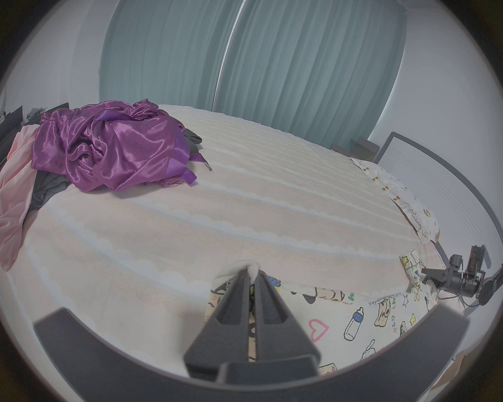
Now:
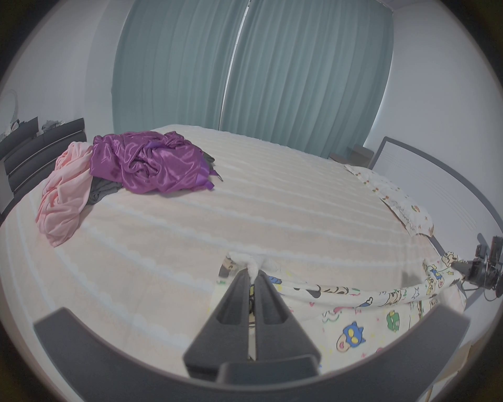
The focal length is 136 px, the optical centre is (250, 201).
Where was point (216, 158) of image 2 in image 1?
[205, 139]
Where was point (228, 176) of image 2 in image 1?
[220, 164]
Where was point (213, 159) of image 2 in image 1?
[200, 140]
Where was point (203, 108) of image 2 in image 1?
[196, 88]
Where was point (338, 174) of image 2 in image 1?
[347, 168]
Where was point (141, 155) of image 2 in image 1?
[86, 132]
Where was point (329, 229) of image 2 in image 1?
[360, 246]
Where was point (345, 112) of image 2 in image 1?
[352, 103]
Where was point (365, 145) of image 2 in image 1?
[369, 139]
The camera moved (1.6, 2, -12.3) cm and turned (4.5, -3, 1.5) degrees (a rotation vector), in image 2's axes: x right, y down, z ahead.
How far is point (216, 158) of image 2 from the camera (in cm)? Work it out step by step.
Match in image 1: (205, 139)
Lens distortion: small
Corrected for the turn = (205, 139) rotated by (-4.5, 3, -1.5) degrees = (213, 153)
Disparity in y = 153 - 158 = -5 px, too small to triangulate
Estimated depth ≈ 51.6 cm
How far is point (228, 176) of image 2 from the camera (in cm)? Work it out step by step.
Match in image 1: (220, 164)
Lens distortion: small
Corrected for the turn = (220, 164) rotated by (-4.5, 3, -1.5) degrees = (227, 176)
Disparity in x = 227 - 228 = -1 px, too small to triangulate
Estimated depth ≈ 41.2 cm
